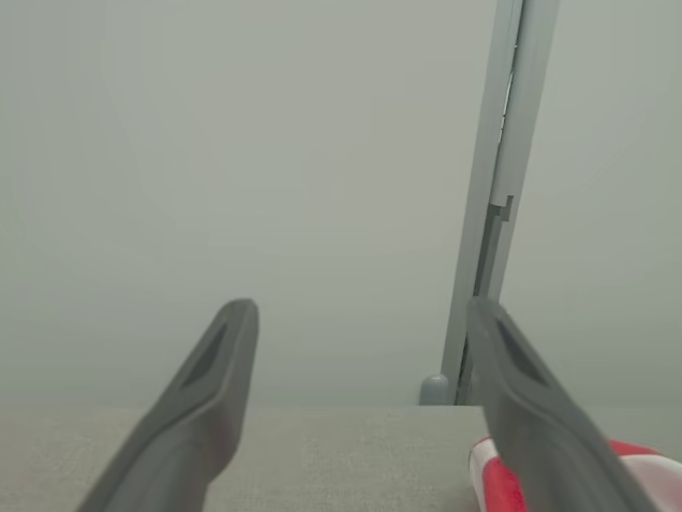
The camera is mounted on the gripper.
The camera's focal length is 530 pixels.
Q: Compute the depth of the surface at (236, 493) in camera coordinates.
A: Roughly 12.8 in from the viewpoint.
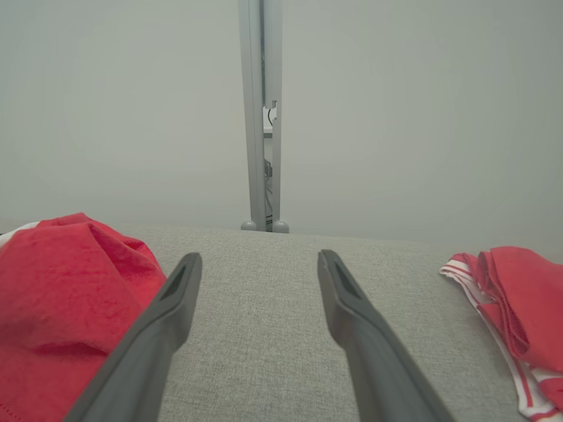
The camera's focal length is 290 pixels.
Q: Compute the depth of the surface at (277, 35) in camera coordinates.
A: Roughly 21.2 in from the viewpoint.
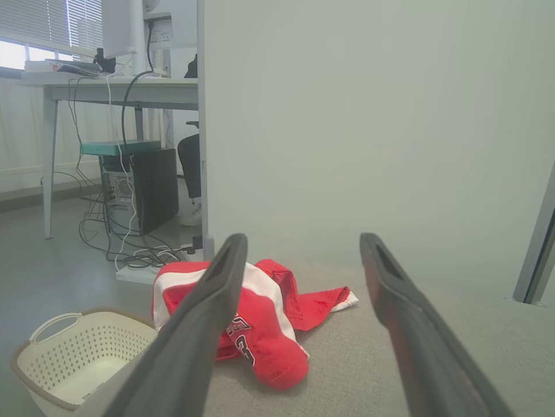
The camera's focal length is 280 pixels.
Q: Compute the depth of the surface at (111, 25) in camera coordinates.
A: Roughly 43.9 in from the viewpoint.
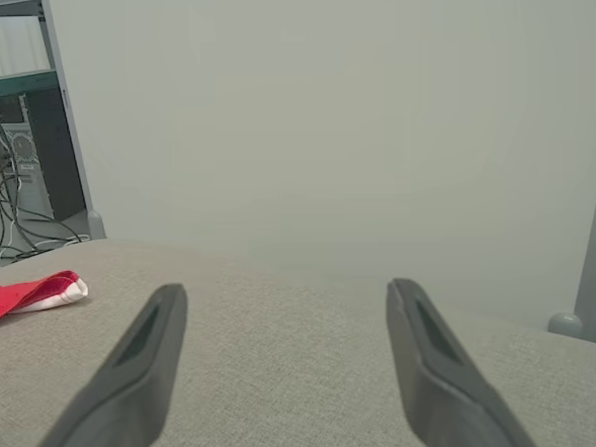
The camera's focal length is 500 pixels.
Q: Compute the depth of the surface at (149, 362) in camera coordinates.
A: Roughly 3.2 in from the viewpoint.
